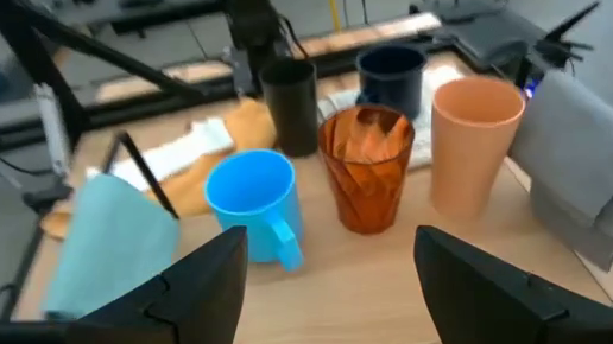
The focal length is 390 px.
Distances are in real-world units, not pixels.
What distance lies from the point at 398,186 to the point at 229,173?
0.168 m

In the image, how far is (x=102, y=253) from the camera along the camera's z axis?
0.263m

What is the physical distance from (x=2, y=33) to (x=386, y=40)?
26.64 inches

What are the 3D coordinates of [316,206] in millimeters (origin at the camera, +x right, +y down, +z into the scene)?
(12, 41, 455)

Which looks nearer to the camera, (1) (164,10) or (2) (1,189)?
(1) (164,10)

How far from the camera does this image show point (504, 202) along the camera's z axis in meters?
0.427

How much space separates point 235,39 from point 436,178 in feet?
1.413

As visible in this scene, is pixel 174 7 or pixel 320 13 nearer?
pixel 174 7

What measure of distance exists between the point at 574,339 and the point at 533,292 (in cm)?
1.4

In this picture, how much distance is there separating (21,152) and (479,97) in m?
0.788

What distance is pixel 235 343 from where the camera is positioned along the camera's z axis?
0.348 m

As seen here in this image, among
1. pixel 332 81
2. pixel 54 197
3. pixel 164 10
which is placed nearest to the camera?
pixel 54 197

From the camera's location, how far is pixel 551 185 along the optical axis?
0.333 m

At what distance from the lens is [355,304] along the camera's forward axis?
362 millimetres

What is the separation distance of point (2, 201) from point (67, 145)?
174.1 centimetres

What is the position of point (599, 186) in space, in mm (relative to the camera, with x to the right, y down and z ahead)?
(222, 11, 292)

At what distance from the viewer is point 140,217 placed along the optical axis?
0.309 meters

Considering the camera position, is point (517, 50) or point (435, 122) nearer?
point (435, 122)

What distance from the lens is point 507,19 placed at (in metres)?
1.216

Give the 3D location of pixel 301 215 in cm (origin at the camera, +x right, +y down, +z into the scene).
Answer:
(-0.6, 4.6, 40.4)

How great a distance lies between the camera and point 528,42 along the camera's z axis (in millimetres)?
1092

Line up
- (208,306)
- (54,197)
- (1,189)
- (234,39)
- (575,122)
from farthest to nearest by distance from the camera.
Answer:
1. (1,189)
2. (234,39)
3. (54,197)
4. (575,122)
5. (208,306)

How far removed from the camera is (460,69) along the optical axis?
707mm
